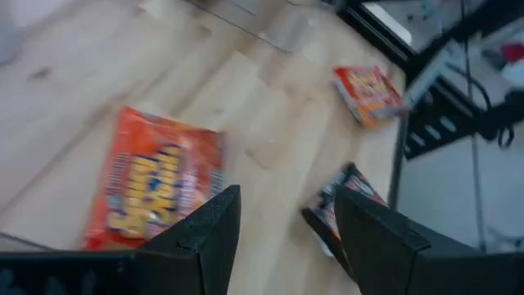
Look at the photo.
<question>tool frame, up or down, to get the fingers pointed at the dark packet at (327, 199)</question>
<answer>Down.</answer>
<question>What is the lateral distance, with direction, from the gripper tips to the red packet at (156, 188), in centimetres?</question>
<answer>10.5cm to the left.</answer>
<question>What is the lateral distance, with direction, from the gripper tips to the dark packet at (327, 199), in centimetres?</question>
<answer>6.8cm to the right.</answer>
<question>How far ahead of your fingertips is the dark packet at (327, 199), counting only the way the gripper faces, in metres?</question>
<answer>0.192m.</answer>
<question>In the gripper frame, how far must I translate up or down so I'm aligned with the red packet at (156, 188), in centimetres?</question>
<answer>5.6cm down.</answer>
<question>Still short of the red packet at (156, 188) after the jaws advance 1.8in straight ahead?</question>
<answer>Yep.</answer>
